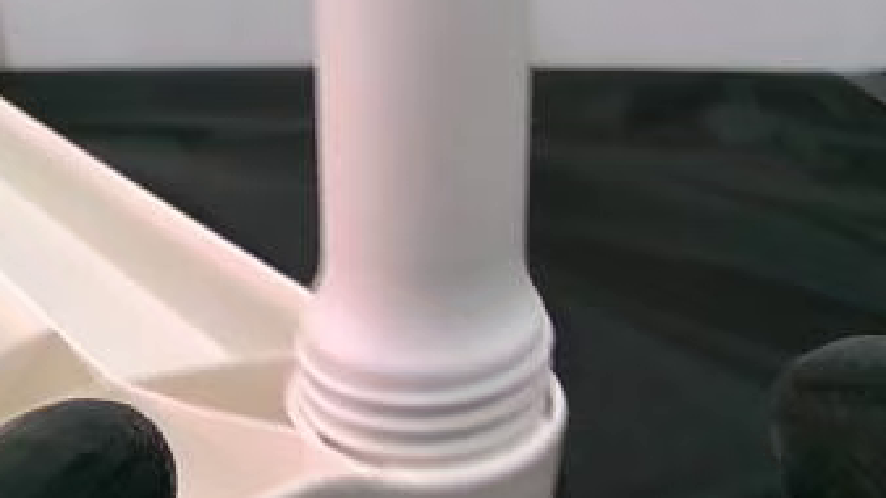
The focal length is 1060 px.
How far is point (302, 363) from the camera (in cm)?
21.3
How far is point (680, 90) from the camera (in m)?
0.459
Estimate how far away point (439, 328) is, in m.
0.196
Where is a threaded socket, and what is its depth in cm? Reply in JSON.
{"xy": [423, 397], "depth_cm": 19.5}
